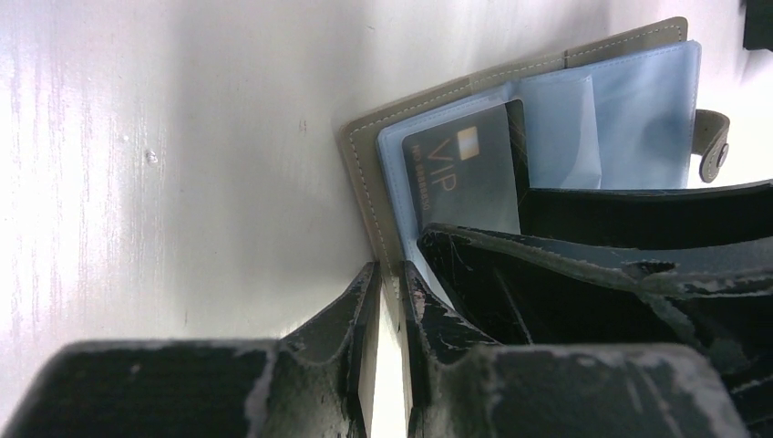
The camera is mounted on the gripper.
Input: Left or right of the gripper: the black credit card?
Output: right
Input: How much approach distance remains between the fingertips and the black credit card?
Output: 3.2 cm
